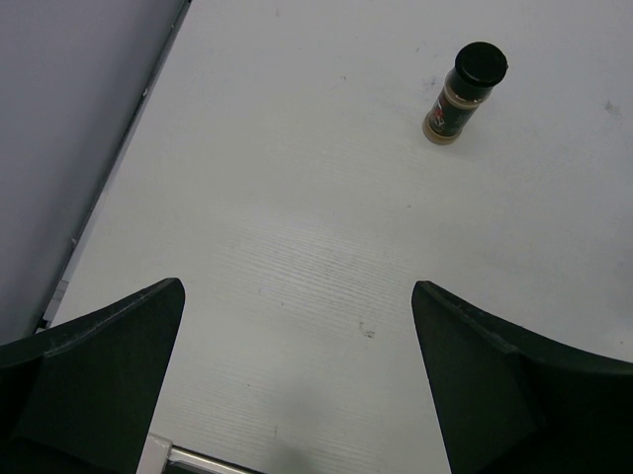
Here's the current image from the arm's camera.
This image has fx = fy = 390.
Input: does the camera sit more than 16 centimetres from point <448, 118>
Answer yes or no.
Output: yes
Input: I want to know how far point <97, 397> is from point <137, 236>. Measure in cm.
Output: ~31.6 centimetres
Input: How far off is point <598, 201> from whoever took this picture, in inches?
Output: Roughly 15.1 inches from the viewpoint.
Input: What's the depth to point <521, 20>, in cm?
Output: Around 43.4 centimetres.
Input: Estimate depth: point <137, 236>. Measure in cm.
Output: Estimated at 37.9 centimetres.
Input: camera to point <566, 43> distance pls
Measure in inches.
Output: Roughly 16.8 inches.
